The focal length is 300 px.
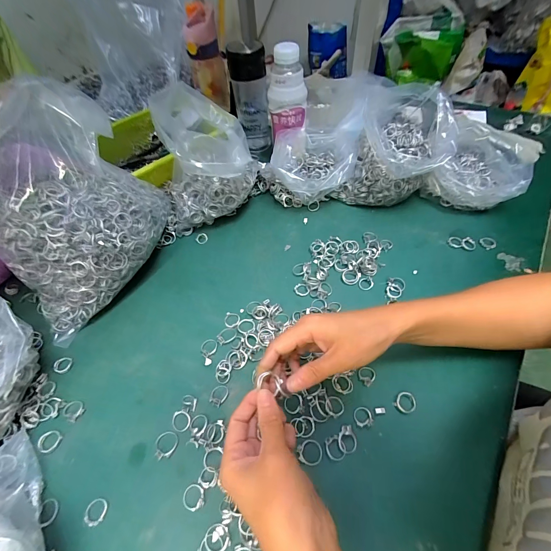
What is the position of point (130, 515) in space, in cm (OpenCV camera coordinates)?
(-13.8, 22.9, 28.6)

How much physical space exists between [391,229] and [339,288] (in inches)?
5.86

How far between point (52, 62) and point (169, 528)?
1.976m

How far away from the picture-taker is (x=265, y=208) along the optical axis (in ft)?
1.768

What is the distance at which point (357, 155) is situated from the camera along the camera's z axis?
49.3 cm

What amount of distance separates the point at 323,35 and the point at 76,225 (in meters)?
2.189

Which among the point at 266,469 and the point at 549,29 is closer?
the point at 266,469

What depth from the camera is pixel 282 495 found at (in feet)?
0.640

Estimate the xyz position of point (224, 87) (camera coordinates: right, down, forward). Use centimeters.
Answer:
(-13.1, -48.5, 77.7)

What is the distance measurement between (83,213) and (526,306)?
48.3cm

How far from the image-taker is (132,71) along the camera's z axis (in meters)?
0.691

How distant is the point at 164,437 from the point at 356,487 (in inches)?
7.91

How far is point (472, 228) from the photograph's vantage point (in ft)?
1.560

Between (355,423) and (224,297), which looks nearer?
(355,423)

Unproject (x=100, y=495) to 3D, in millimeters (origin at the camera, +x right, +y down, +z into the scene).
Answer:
(-172, 216, 296)

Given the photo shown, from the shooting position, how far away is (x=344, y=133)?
63.5cm

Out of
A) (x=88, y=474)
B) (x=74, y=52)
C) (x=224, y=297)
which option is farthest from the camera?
(x=74, y=52)

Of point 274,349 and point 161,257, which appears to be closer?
point 274,349

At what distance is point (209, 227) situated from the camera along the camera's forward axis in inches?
20.16

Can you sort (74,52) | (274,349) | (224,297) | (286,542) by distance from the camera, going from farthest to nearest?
1. (74,52)
2. (224,297)
3. (274,349)
4. (286,542)

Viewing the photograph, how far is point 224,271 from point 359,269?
0.202 metres

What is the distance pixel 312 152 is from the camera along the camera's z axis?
545mm

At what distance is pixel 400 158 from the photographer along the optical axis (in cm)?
45.5
